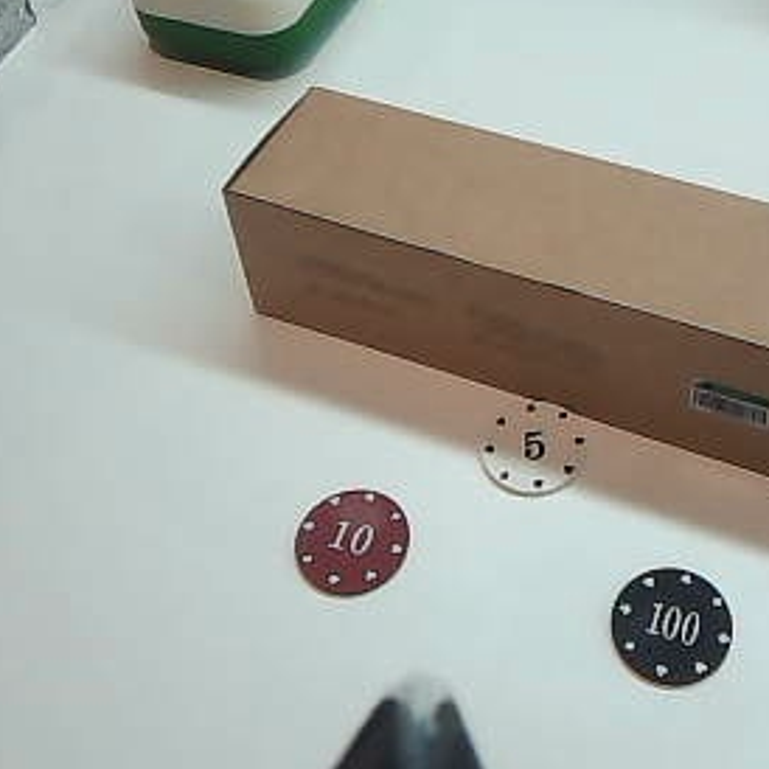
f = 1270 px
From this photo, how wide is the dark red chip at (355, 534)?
around 38 mm
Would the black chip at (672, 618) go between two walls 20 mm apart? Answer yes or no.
no
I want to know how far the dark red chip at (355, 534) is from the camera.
around 437 mm
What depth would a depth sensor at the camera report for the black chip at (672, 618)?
around 412 mm
